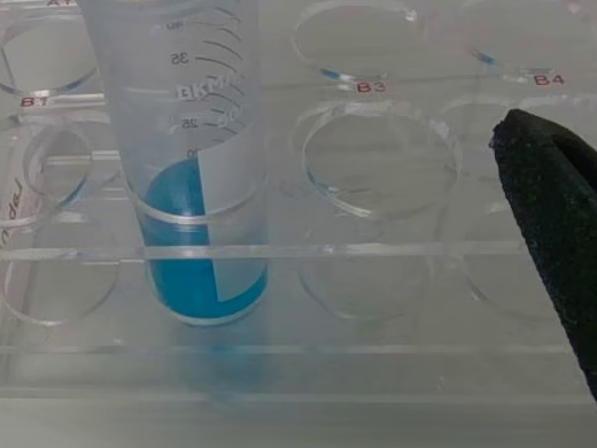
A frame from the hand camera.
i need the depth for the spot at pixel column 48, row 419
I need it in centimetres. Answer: around 20.8cm
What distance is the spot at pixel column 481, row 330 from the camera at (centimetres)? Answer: around 22.3cm
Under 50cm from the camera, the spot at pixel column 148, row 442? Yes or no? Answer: yes
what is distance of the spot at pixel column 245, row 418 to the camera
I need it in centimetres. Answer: around 21.2cm
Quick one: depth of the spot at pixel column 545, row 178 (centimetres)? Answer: around 11.5cm
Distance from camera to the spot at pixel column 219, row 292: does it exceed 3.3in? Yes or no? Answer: yes
